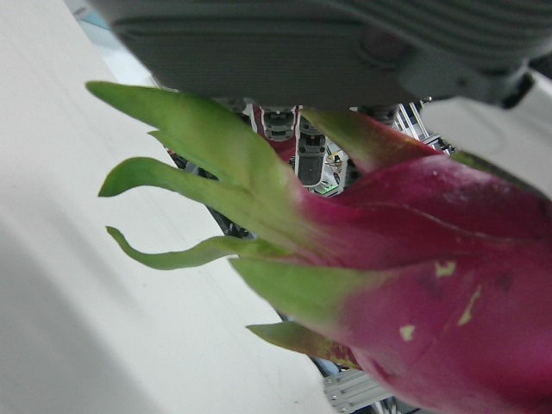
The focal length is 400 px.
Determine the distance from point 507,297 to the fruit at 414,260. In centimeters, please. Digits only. 2.1
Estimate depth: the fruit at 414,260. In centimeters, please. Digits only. 9.9
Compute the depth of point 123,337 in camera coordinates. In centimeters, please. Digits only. 31.7
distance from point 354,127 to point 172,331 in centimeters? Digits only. 31.4
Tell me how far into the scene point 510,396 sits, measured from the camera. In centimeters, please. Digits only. 9.0
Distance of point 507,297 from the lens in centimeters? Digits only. 8.8
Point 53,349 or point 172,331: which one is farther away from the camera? point 172,331
